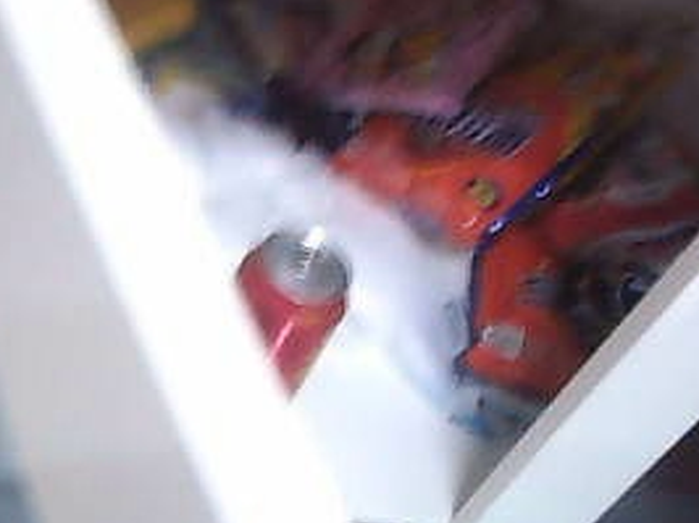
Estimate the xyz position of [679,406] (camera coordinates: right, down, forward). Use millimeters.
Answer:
(166, 74, 628)

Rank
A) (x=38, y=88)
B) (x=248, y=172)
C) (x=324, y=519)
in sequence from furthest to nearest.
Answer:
(x=248, y=172) > (x=38, y=88) > (x=324, y=519)

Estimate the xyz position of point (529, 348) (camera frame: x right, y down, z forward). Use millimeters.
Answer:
(115, 57, 786)

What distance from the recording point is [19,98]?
0.695 feet

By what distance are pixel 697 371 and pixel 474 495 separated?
15.6 cm

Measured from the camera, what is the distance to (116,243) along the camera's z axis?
0.184m

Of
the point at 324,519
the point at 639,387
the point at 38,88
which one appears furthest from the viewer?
the point at 639,387

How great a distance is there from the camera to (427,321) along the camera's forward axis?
0.806m

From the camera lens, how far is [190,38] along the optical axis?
2.955 feet

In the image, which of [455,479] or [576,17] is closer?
[455,479]

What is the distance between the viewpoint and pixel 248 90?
0.886 meters

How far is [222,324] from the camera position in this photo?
18.0 centimetres

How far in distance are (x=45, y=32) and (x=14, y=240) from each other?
0.124ft

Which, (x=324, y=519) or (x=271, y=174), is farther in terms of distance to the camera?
(x=271, y=174)

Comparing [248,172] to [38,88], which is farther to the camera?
[248,172]

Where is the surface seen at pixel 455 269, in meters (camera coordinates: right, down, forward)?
(0.073, 0.006, 0.850)

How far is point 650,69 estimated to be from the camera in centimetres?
91.2

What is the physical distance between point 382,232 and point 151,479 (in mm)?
680

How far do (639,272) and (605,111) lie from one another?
0.122m

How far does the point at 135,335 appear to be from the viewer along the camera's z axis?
0.578 ft

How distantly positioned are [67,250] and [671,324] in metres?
0.433

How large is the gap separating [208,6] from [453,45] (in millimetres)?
197

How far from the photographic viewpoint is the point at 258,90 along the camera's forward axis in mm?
889
